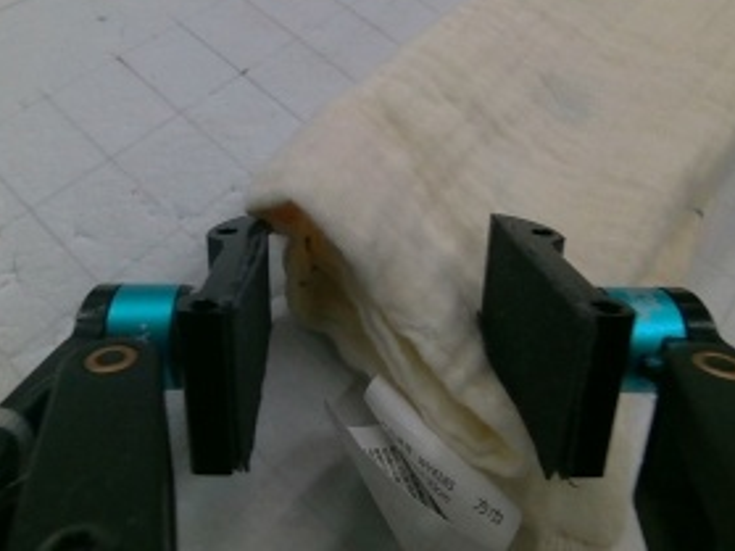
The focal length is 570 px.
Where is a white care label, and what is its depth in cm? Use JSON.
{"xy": [417, 460], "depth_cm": 8.5}
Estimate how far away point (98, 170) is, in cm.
12.4
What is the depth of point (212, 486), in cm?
9.5
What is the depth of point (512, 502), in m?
0.08
